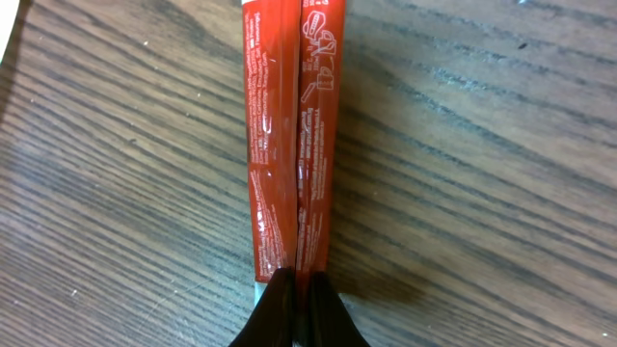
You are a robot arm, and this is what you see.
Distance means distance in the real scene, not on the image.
Tell me the distance between the spot at pixel <209, 217> and the spot at pixel <577, 51>. Reply in plain English. Answer: Straight-line distance, the spot at pixel <209, 217> to the spot at pixel <577, 51>: 0.114 meters.
I want to know how far the spot at pixel <262, 133> is from the spot at pixel <588, 136>. Use a full sentence. Answer: The spot at pixel <262, 133> and the spot at pixel <588, 136> sit about 0.087 meters from each other.
So how far is the spot at pixel <388, 181> from the spot at pixel <399, 230>? Use a full sentence. Answer: The estimated distance from the spot at pixel <399, 230> to the spot at pixel <388, 181> is 0.016 meters.
I'm trying to figure out if the spot at pixel <577, 51> or the spot at pixel <209, 217> is closer to the camera. Which? Use a full sentence. Answer: Looking at the spot at pixel <577, 51> and the spot at pixel <209, 217>, the camera sits closer to the spot at pixel <577, 51>.
